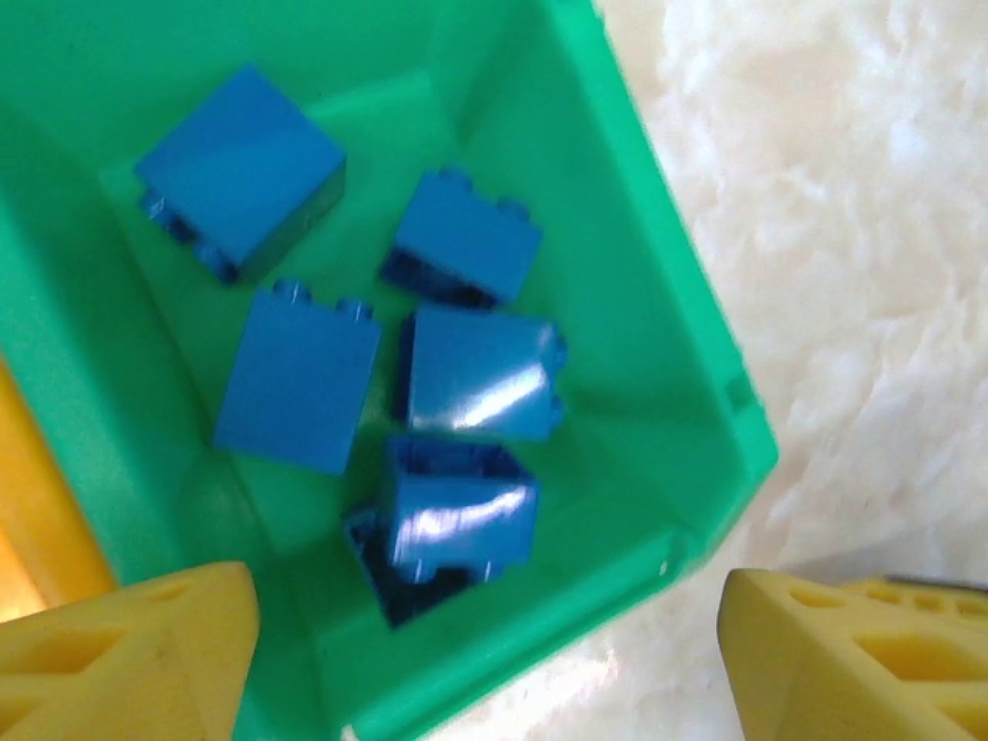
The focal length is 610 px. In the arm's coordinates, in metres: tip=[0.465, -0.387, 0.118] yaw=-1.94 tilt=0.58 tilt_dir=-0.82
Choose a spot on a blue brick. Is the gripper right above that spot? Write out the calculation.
Blue brick: at (465, 247)
Where the gripper would land: (436, 542)
Offset right in the picture ~ 0.005 m
Offset up in the picture ~ 0.066 m
Picture right, in the arm's axes = (cos(yaw), sin(yaw)) = (cos(-1.94), sin(-1.94)) = (-0.361, -0.933)
Picture up, in the arm's axes = (-sin(yaw), cos(yaw)) = (0.933, -0.361)
Move = offset right * picture right + offset up * picture up = 0.005 * (-0.361, -0.933) + 0.066 * (0.933, -0.361) = (0.060, -0.028) m
New position = tip + move = (0.465, -0.387) + (0.060, -0.028) = (0.525, -0.415) m
Distance to move = sqrt(0.060**2 + (-0.028)**2) = 0.066 m
Lined up (within 0.02 m)? 0.066 >= 0.02, so no
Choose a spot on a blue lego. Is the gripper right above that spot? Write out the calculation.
Blue lego: at (241, 178)
Where the gripper would land: (436, 542)
Offset right in the picture ~ -0.045 m
Offset up in the picture ~ 0.083 m
Picture right, in the arm's axes = (cos(yaw), sin(yaw)) = (cos(-1.94), sin(-1.94)) = (-0.361, -0.933)
Picture up, in the arm's axes = (-sin(yaw), cos(yaw)) = (0.933, -0.361)
Move = offset right * picture right + offset up * picture up = -0.045 * (-0.361, -0.933) + 0.083 * (0.933, -0.361) = (0.094, 0.012) m
New position = tip + move = (0.465, -0.387) + (0.094, 0.012) = (0.559, -0.375) m
Distance to move = sqrt(0.094**2 + 0.012**2) = 0.095 m
Lined up (within 0.02 m)? 0.095 >= 0.02, so no
